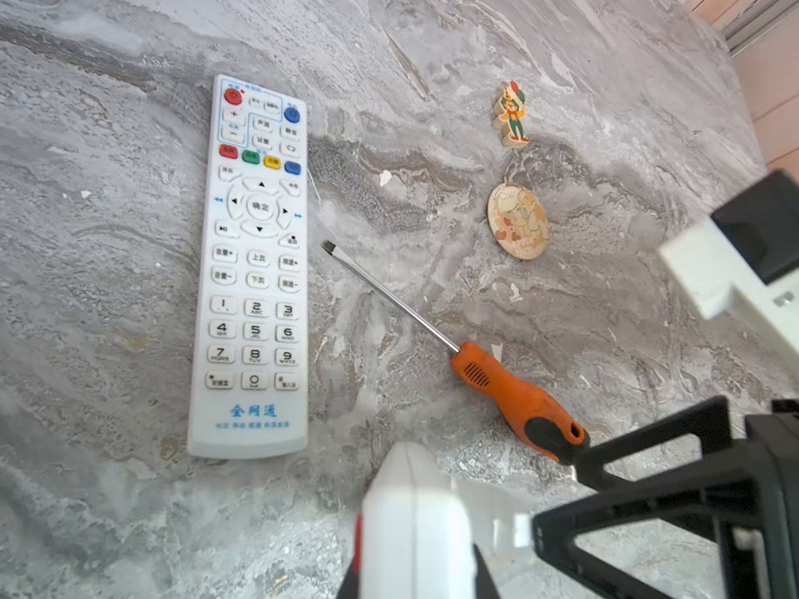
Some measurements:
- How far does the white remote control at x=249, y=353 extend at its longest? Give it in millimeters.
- about 180 millimetres
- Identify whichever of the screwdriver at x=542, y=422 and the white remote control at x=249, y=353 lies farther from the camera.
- the screwdriver
